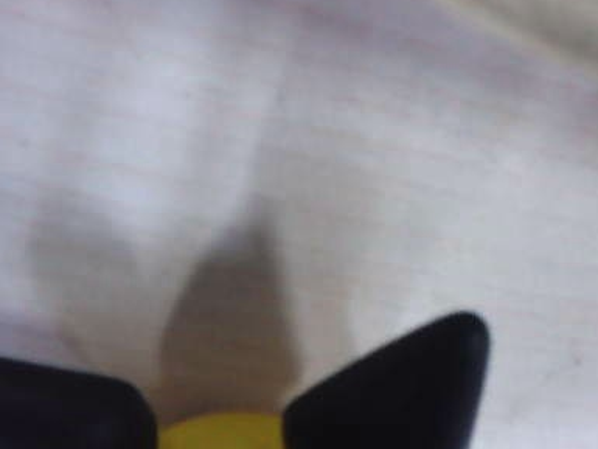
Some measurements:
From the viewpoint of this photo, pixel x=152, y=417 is 9 cm away.
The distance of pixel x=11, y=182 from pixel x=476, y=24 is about 6 cm.
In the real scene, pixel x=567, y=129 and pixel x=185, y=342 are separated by 6 cm, point to point.
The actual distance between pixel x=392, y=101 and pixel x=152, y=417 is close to 5 cm.
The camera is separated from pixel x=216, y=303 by 10 cm.
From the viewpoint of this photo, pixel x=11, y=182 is 9 cm away.
